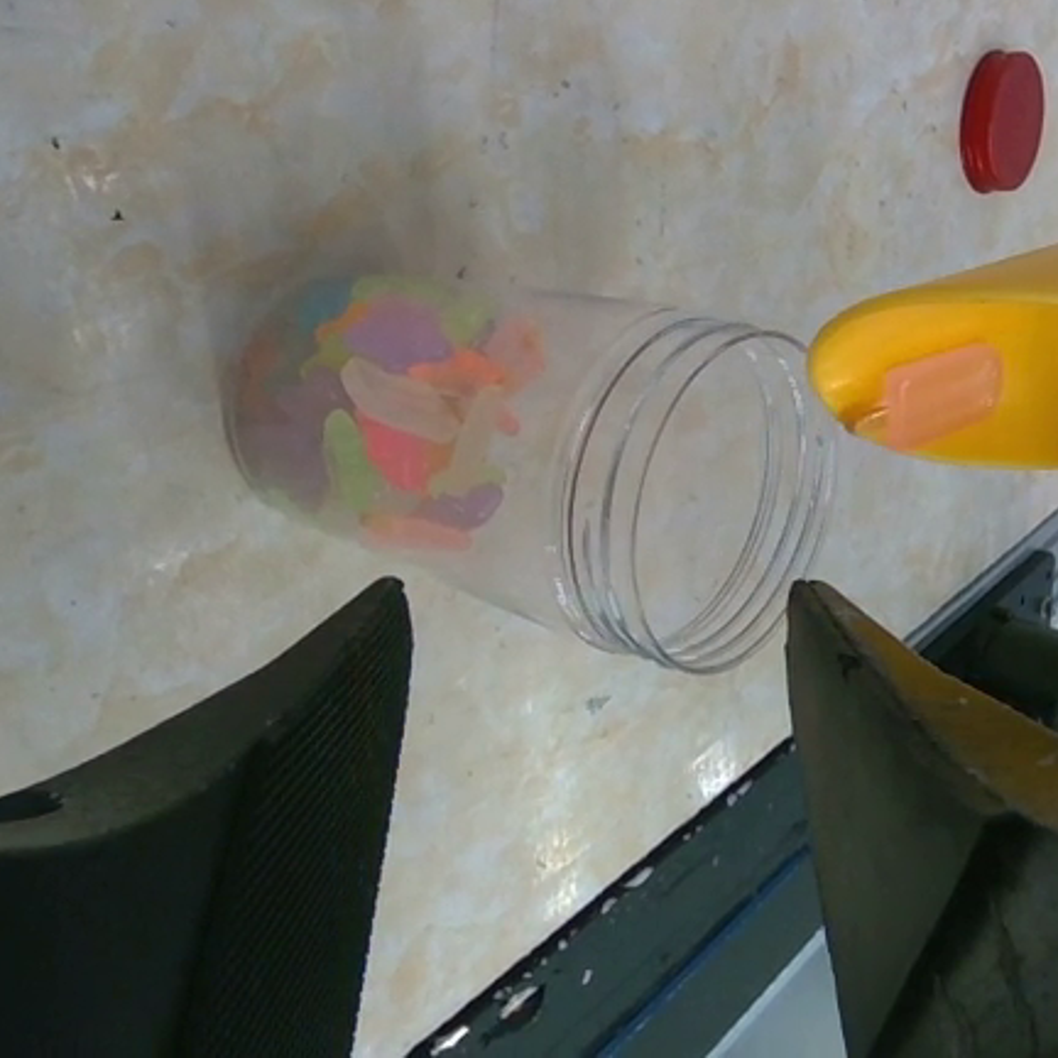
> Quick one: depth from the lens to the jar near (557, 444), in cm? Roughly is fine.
18 cm from the camera.
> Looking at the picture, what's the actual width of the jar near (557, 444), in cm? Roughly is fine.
Probably around 6 cm.
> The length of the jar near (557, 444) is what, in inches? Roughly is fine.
Approximately 5 in.
